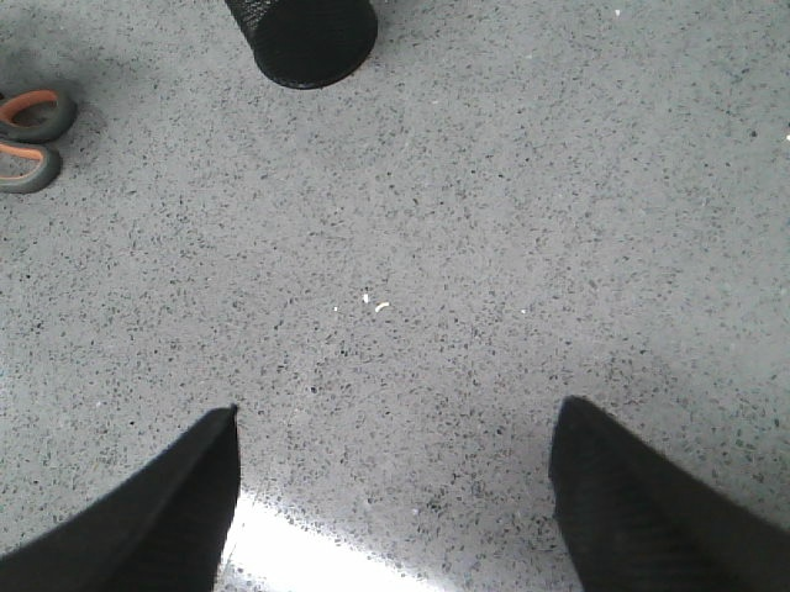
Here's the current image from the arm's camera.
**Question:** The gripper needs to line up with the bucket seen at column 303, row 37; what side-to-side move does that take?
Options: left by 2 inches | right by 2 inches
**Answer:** left by 2 inches

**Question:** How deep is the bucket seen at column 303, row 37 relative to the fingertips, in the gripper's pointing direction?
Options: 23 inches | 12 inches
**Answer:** 12 inches

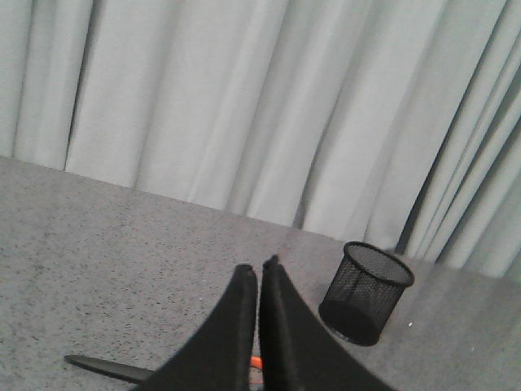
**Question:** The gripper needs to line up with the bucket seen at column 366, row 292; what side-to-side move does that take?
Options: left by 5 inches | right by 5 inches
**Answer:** right by 5 inches

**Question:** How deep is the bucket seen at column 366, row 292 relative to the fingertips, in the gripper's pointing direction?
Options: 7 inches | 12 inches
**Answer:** 12 inches

